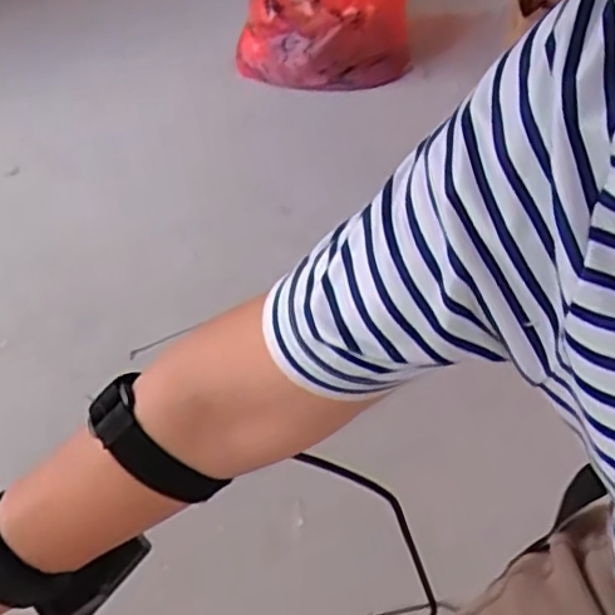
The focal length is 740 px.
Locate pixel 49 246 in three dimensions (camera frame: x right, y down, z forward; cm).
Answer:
(-49.6, -11.7, 143.2)

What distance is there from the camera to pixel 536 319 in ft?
0.852

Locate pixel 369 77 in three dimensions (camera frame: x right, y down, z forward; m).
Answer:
(0.136, -0.505, 1.619)

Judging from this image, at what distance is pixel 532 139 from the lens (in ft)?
0.751

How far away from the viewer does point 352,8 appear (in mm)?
1494

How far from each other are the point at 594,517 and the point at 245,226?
136.8 cm

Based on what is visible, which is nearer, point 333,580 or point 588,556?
point 588,556

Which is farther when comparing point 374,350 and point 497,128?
point 374,350

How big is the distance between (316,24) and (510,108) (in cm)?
143.4

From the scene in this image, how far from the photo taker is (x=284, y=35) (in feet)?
5.206

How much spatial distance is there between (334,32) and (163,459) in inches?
54.50

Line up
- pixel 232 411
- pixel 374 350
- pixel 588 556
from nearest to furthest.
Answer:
pixel 374 350
pixel 232 411
pixel 588 556

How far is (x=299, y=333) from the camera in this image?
0.302 meters

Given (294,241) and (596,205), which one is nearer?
(596,205)

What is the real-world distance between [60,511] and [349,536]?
2.290ft

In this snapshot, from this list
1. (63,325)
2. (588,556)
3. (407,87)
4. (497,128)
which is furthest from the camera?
(407,87)

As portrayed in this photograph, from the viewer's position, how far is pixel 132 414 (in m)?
0.347

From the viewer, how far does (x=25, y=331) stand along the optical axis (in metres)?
1.396

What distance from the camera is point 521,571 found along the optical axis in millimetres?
485

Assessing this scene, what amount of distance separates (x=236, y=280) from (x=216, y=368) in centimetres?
147.1

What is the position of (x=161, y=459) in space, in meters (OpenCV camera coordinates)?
(-0.070, 0.073, 0.358)

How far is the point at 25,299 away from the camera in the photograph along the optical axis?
1401 mm

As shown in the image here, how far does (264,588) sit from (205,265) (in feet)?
2.906
